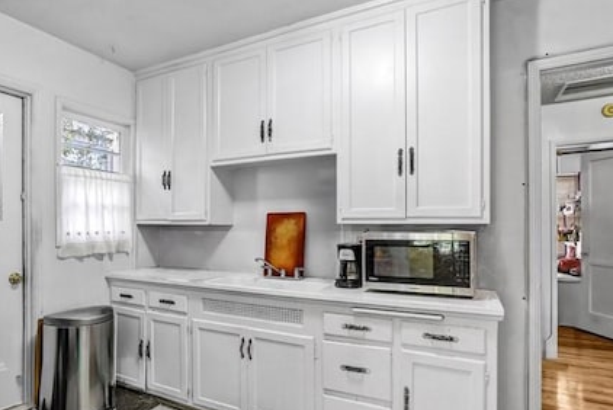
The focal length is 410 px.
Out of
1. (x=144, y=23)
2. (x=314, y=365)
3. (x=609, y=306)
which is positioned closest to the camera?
(x=314, y=365)

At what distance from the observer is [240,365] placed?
246cm

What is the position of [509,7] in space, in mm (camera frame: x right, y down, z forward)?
(1152, -1132, 2681)

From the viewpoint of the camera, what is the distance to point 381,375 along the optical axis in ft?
6.96

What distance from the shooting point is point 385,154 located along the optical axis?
251 cm

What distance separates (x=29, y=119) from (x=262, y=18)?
1.70 metres

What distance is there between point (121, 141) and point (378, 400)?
2.79m

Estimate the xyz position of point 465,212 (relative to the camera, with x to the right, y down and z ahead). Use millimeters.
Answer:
(831, 53, 2336)

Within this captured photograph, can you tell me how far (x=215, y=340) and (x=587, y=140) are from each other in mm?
4051

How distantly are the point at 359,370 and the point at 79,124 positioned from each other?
2.67 m

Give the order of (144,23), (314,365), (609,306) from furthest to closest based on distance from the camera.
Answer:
(609,306) > (144,23) > (314,365)

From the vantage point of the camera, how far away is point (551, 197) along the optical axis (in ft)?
14.3

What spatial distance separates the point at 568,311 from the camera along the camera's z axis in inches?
223

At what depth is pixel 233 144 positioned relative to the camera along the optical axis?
296 cm

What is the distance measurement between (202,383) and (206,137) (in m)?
1.75

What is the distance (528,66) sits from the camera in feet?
8.57

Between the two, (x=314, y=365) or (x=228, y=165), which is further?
(x=228, y=165)

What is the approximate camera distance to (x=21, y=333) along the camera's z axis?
253 cm

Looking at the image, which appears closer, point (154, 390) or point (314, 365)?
point (314, 365)

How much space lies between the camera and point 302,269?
117 inches

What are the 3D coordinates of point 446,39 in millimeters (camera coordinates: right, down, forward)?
(729, -873, 2410)

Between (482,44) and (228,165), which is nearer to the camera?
(482,44)

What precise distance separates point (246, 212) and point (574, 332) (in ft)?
15.1
